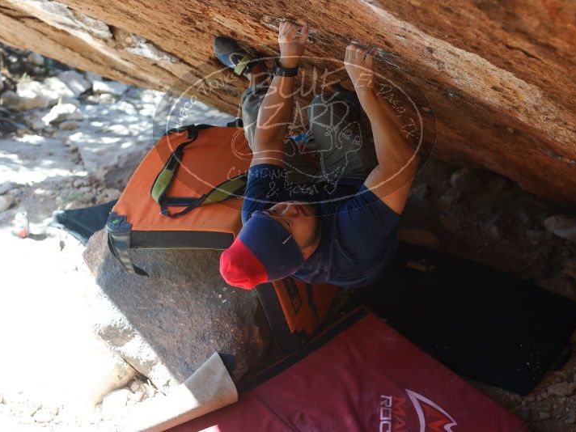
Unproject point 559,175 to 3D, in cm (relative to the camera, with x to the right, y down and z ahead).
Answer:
(130, -19, 275)

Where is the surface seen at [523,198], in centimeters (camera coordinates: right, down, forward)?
(142, -10, 345)

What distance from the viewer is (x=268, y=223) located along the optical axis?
1.92 m

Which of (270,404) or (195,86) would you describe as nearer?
(270,404)

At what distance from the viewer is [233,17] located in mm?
2241

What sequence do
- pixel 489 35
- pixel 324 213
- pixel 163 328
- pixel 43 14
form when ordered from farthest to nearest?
pixel 43 14, pixel 163 328, pixel 324 213, pixel 489 35

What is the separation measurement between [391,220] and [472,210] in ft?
5.33

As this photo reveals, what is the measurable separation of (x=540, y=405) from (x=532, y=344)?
1.01 ft

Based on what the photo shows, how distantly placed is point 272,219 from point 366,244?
38 cm

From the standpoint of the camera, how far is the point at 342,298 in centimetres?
310

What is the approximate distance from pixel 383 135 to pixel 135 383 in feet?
6.17

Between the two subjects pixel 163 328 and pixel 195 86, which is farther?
pixel 195 86

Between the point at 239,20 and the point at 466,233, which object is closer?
the point at 239,20

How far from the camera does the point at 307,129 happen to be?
2776 mm

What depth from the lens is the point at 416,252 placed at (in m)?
3.21

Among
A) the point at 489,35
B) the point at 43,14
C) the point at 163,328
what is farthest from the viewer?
the point at 43,14

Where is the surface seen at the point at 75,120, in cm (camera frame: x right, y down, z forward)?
(-219, -98, 595)

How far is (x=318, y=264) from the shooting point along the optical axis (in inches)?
84.9

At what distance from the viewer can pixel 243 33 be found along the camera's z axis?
2.37m

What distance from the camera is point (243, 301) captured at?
9.06ft

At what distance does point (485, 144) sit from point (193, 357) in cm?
177

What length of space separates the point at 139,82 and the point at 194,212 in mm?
2127

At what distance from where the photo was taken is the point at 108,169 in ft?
14.6
